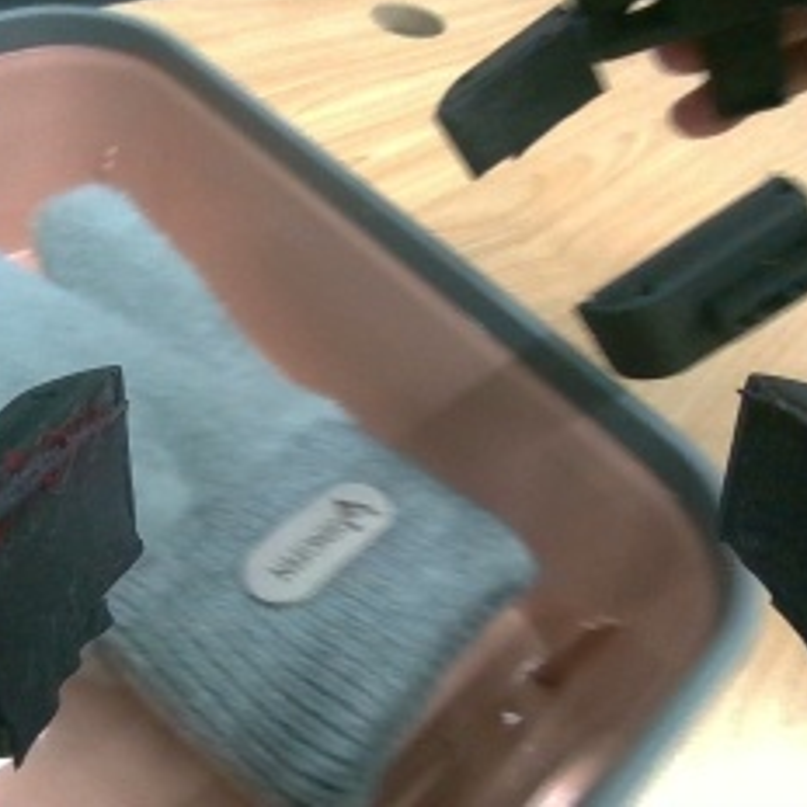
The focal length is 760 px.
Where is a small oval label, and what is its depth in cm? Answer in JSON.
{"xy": [325, 537], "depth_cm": 15.9}
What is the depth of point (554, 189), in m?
0.399
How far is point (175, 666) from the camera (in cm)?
14.1
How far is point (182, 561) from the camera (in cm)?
15.5
